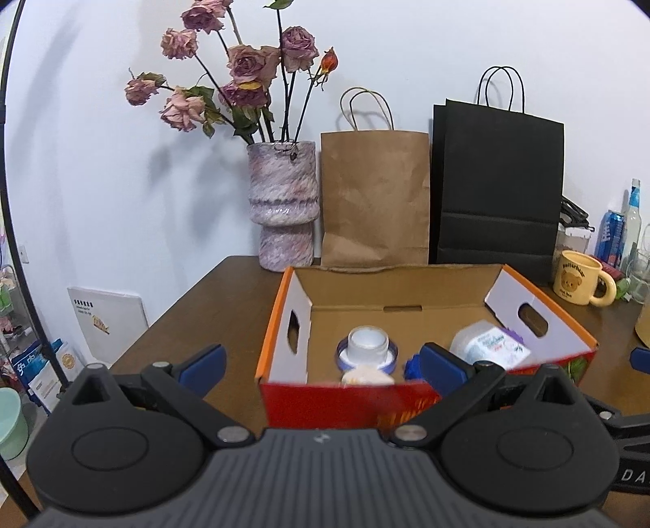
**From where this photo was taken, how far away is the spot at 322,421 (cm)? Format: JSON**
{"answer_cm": 22.3}

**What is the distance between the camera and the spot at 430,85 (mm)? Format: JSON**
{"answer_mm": 502}

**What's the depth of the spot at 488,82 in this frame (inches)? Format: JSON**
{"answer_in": 18.6}

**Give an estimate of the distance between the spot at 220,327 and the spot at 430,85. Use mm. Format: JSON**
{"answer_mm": 588}

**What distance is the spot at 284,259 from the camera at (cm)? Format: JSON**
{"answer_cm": 56.7}

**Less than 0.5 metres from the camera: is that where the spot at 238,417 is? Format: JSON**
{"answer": true}

